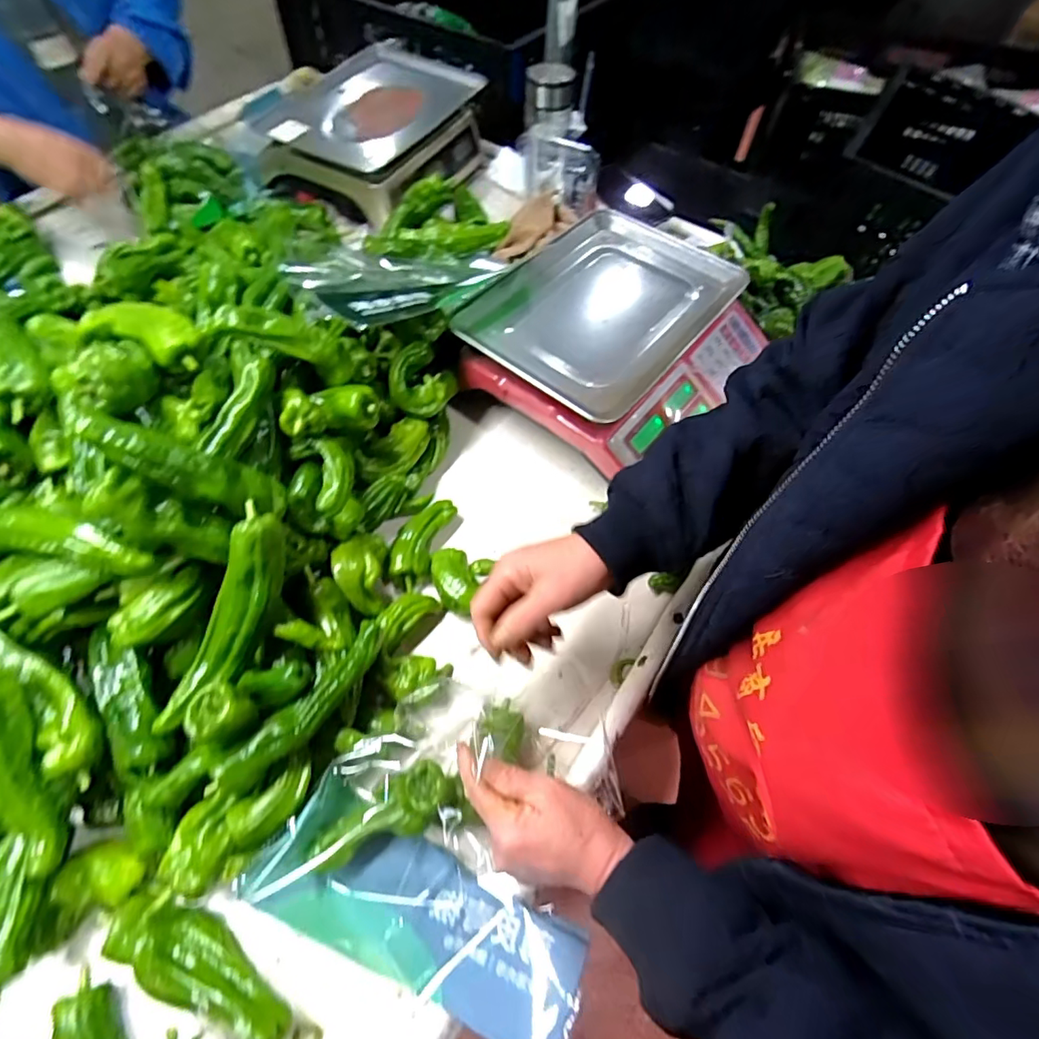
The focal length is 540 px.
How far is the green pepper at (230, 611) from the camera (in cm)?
43.5
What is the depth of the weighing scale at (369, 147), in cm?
88.7
